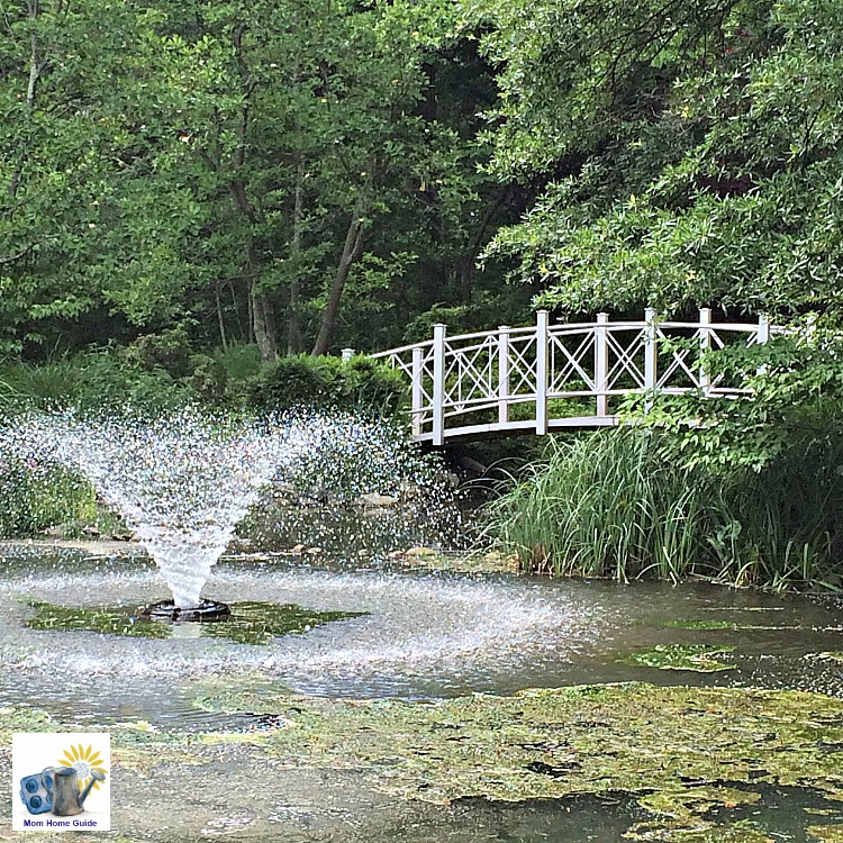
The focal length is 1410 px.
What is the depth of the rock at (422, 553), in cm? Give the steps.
Edge pixels: (406, 552), (438, 552)
Actual span ~ 28.3 cm
Apparent span = 438 - 406 = 32 px
Distance from the camera = focal length * actual span / apparent span = 1410 * 28.3 / 32 = 1247.0 cm
